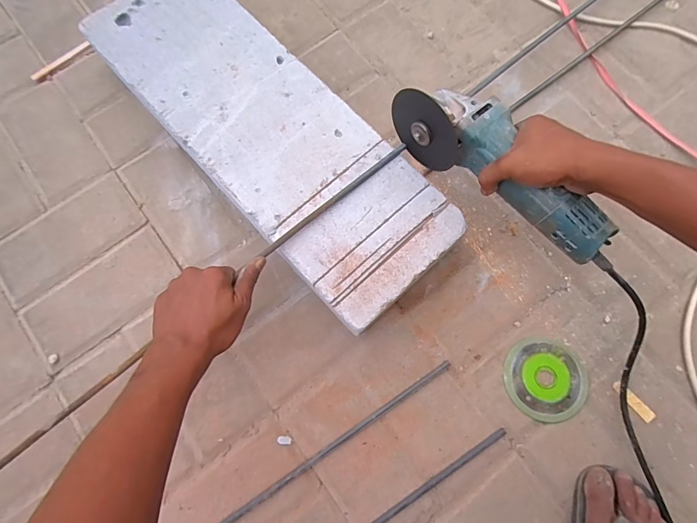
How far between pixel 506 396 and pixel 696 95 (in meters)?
0.561

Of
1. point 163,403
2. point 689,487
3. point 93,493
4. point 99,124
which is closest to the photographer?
point 93,493

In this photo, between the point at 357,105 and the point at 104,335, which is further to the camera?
the point at 357,105

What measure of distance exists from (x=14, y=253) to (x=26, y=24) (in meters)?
0.401

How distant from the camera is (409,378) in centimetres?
50.1

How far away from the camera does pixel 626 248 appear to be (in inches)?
21.34

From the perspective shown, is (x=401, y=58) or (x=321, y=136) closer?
(x=321, y=136)

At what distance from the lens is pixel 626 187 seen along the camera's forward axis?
12.98 inches

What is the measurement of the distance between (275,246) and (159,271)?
0.200 meters

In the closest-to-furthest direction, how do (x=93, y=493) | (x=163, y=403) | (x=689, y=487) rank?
(x=93, y=493)
(x=163, y=403)
(x=689, y=487)

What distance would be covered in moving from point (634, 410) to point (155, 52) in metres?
0.792

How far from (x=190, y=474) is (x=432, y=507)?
0.299 m

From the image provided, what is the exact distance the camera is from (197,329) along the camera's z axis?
0.369m

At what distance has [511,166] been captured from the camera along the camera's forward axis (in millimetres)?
391

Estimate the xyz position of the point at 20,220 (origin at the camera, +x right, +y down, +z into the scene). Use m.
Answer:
(-0.468, -0.059, 0.550)

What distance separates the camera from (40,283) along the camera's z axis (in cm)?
52.7

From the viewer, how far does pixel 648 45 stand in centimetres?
63.3

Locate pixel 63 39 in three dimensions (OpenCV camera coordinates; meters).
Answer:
(-0.460, -0.360, 0.623)

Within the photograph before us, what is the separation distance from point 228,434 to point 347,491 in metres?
0.164

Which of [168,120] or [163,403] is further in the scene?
[168,120]

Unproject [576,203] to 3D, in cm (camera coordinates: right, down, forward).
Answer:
(23.6, -6.0, 39.9)

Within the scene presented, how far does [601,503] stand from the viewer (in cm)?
43.7

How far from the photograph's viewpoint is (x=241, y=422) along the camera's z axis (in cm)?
49.1
